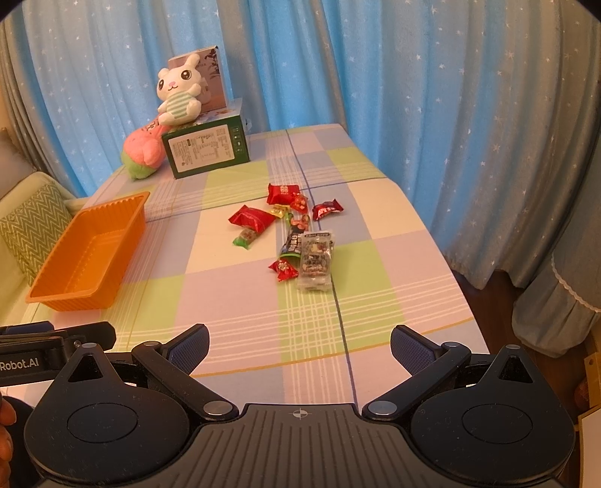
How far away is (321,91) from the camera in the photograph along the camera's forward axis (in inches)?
31.70

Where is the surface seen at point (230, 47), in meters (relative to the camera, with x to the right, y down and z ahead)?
(-0.214, -0.653, 0.664)

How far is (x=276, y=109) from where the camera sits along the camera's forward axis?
889 millimetres

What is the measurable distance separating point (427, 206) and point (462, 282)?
0.47 metres

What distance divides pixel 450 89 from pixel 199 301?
3.139 feet

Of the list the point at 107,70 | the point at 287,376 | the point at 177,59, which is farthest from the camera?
the point at 107,70

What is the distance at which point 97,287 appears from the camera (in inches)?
12.67

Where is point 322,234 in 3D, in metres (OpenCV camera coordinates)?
(0.031, -0.036, 0.388)

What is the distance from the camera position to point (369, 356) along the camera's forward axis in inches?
11.61

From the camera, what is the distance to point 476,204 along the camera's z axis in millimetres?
1007

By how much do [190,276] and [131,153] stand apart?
50.6cm

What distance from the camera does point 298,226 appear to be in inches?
17.04

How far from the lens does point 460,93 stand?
0.71 metres

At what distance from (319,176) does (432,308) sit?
370 mm

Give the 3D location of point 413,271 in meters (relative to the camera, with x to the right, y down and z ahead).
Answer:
(0.160, 0.015, 0.373)

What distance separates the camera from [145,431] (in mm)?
44

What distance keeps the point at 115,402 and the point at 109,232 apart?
627mm

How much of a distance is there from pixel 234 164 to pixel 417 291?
0.54 metres

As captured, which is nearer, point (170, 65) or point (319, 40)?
point (170, 65)

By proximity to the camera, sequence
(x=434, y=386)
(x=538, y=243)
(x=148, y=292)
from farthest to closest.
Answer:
(x=538, y=243), (x=148, y=292), (x=434, y=386)

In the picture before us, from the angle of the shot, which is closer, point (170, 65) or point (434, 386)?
point (434, 386)

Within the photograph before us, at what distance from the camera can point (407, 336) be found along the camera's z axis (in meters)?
0.11

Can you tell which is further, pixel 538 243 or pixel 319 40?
pixel 538 243
